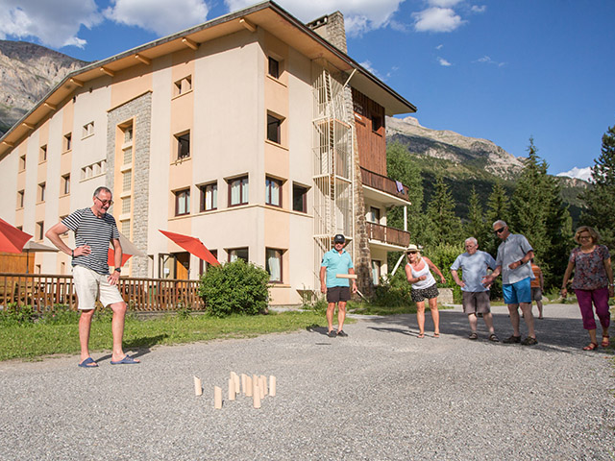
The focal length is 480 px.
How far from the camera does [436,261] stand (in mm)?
30794

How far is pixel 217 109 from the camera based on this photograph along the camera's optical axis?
20263mm

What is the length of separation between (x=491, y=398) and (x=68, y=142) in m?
31.3

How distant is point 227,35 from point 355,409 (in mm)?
19617

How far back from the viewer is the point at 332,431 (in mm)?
3332

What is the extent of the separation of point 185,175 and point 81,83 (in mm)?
12163

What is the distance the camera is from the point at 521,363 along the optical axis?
5974mm

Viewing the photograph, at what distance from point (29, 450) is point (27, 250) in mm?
14467

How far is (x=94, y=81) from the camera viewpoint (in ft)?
90.2

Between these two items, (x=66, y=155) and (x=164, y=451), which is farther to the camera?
(x=66, y=155)

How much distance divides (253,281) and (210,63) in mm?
10979

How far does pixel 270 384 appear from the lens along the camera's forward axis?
14.1 feet

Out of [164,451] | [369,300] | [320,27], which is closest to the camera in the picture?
[164,451]

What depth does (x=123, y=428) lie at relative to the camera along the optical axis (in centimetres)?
337

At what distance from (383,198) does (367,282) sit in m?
5.93

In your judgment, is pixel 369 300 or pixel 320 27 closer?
pixel 369 300

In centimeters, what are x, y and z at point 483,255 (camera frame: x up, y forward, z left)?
(-45, 853, -309)

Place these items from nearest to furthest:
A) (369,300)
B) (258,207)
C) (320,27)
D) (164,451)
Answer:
1. (164,451)
2. (258,207)
3. (369,300)
4. (320,27)

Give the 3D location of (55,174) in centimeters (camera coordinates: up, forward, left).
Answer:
(356, 3028, 1597)

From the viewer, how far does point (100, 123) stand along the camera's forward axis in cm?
2666

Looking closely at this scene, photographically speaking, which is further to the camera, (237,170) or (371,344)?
(237,170)

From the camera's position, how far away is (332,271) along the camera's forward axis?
8.94 metres

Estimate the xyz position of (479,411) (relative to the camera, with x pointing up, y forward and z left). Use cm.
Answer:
(-142, 382, -135)
